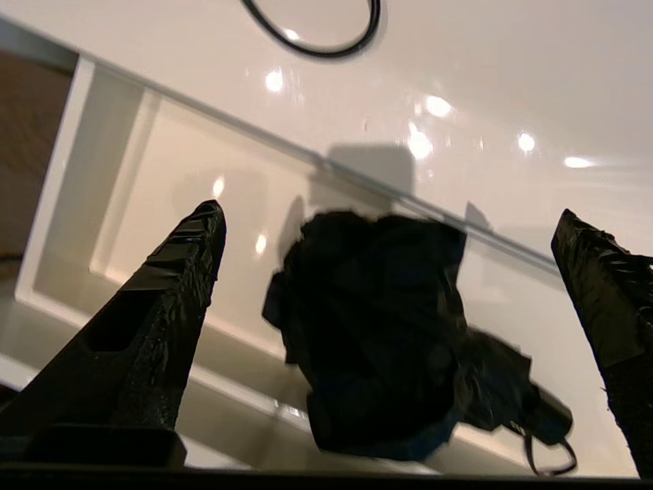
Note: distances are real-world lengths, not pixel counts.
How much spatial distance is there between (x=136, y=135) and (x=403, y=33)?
258 mm

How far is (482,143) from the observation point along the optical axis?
8.53 inches

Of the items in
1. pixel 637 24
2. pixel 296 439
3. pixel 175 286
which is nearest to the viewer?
pixel 175 286

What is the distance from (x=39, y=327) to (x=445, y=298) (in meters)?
0.292

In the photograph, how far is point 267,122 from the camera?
0.747 feet

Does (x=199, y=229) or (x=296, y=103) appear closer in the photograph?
(x=199, y=229)

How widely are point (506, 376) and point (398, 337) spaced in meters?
0.108

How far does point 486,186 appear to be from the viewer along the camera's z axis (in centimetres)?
22.0

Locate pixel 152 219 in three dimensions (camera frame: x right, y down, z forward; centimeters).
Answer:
(-15.1, -2.2, 38.8)

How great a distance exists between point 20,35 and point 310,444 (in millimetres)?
331

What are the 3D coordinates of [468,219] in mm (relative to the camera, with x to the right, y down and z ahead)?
(75, -14, 227)

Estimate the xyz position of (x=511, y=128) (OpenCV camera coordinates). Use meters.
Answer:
(0.093, -0.058, 0.214)

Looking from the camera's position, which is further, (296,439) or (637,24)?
(296,439)

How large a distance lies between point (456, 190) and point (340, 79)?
0.082 m

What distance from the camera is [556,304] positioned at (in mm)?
349

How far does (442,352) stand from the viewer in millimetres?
269

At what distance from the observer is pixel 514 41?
20.7 centimetres

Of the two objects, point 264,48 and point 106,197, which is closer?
point 264,48

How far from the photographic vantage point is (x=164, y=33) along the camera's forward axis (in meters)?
0.227

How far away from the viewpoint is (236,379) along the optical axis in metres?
0.340

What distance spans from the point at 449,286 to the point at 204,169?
0.728ft

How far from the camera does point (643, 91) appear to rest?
0.204 metres

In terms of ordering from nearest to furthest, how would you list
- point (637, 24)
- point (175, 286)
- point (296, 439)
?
point (175, 286) < point (637, 24) < point (296, 439)
